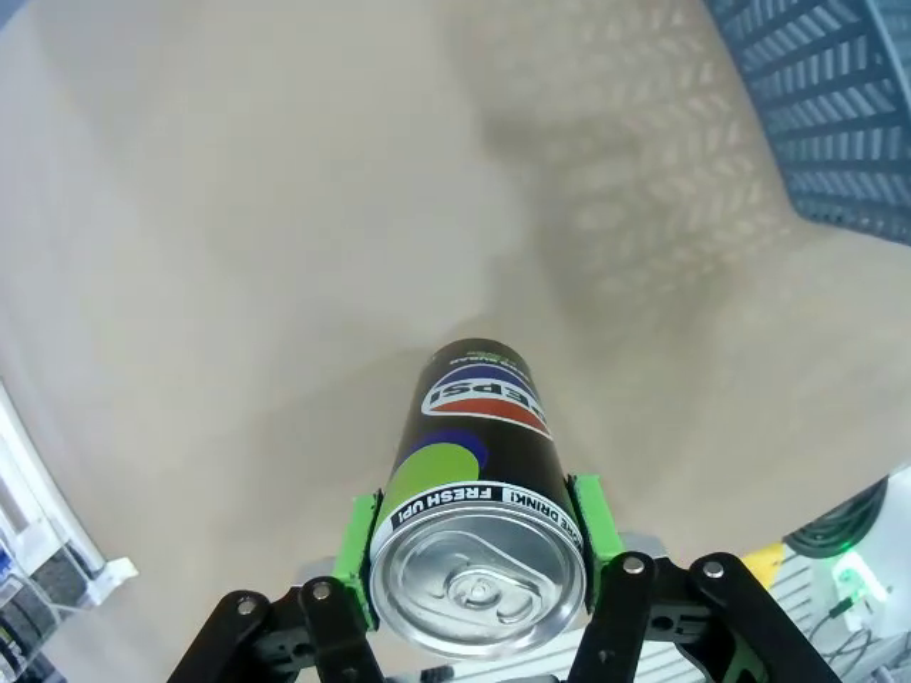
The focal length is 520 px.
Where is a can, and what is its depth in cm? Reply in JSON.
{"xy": [476, 544], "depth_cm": 11.2}
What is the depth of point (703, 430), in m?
0.271
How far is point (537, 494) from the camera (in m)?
0.117
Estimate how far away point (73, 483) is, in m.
0.313
